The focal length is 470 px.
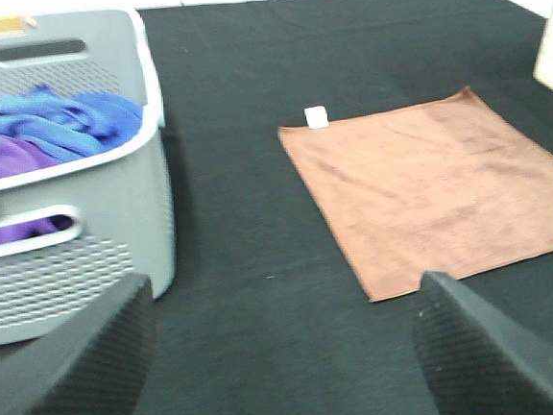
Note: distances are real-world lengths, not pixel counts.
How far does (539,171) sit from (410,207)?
198 millimetres

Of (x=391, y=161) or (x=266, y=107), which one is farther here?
(x=266, y=107)

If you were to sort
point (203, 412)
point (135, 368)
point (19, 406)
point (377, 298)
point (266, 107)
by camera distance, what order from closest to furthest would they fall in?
point (19, 406) → point (135, 368) → point (203, 412) → point (377, 298) → point (266, 107)

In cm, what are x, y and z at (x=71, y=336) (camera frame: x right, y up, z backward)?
(-3.7, -2.3, -8.8)

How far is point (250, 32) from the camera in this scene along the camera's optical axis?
3.268 ft

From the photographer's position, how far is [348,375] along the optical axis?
42.5 centimetres

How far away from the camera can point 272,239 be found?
546 millimetres

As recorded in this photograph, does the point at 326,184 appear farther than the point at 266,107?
No

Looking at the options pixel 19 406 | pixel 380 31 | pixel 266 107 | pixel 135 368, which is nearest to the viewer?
pixel 19 406

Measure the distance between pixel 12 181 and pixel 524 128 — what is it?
679mm

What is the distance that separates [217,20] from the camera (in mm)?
1044

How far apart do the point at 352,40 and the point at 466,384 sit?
947mm

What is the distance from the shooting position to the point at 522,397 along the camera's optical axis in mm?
75

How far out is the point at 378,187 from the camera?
0.612 metres

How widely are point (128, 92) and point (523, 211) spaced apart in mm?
547

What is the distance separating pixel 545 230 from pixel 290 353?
33.7 centimetres

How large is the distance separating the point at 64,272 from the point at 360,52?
0.711 meters

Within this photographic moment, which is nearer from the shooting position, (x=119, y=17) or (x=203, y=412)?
(x=203, y=412)

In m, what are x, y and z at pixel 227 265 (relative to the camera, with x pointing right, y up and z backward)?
(-0.054, -0.063, -0.519)

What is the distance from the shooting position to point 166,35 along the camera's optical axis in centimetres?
98.7

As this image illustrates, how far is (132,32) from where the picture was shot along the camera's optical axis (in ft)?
1.995

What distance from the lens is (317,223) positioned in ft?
1.853

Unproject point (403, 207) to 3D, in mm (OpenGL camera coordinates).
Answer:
(157, 0, -582)
